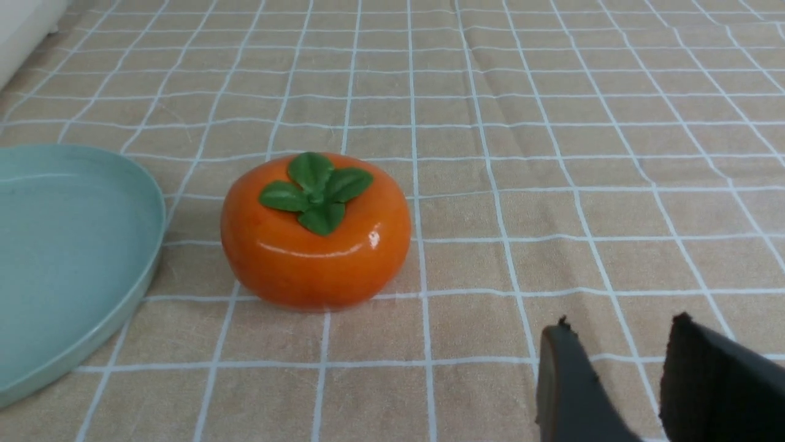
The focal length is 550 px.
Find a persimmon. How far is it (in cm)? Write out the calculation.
Location: (314, 212)
Edge pixels: (221, 231), (410, 231)
Size in pixels = 410 - 221 = 189 px
True size ≈ 8.6 cm
Distance from the camera = focal length · true size / size in pixels = 550 · 8.6 / 189 = 25.0 cm
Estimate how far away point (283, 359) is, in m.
0.254
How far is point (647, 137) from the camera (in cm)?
37.9
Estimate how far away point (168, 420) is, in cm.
23.3
